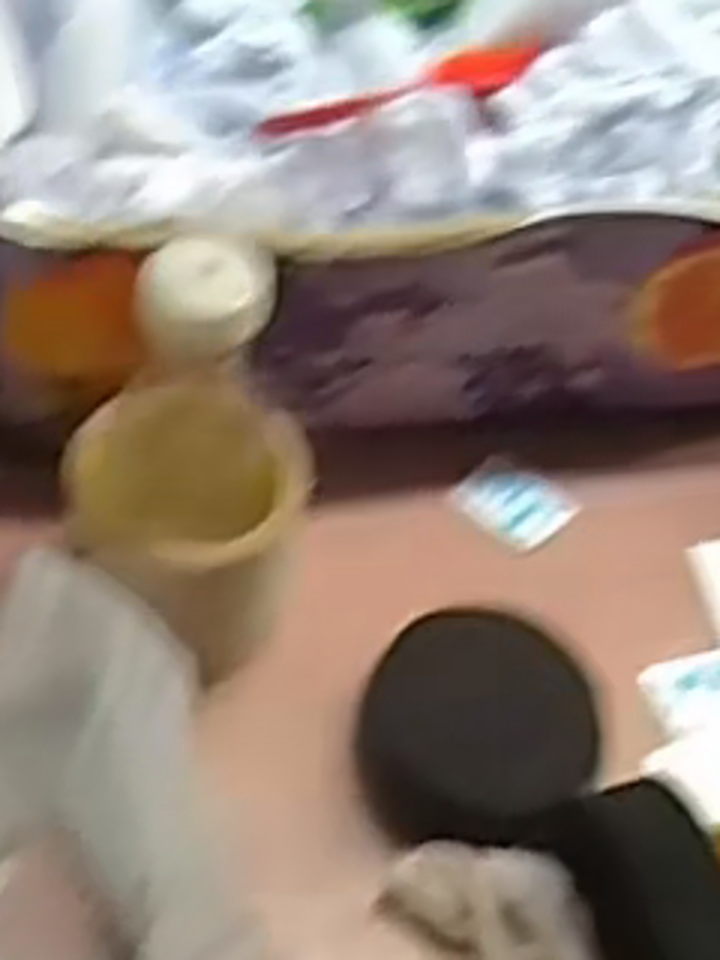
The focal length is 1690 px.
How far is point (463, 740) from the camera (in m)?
0.617
